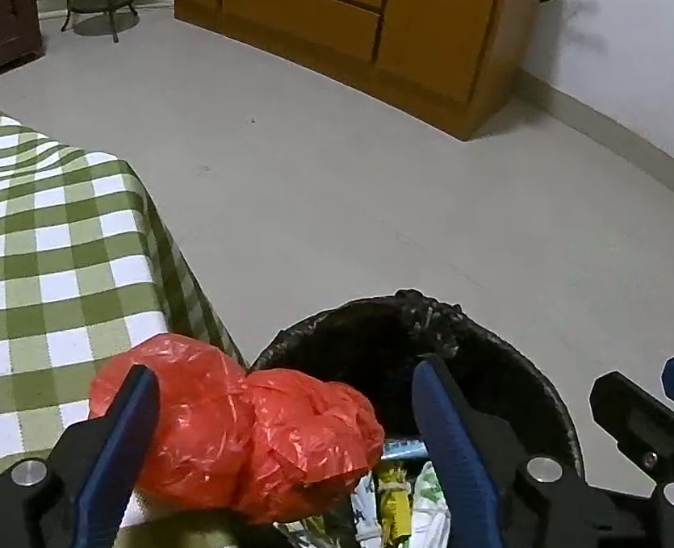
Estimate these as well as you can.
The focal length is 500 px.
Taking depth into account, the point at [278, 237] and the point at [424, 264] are 32cm apart.
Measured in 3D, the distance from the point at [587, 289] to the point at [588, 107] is 88cm.
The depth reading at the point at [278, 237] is 105cm.
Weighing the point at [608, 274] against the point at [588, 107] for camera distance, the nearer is the point at [608, 274].
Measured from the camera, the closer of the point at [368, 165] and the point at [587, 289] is the point at [587, 289].
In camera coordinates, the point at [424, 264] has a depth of 106cm.
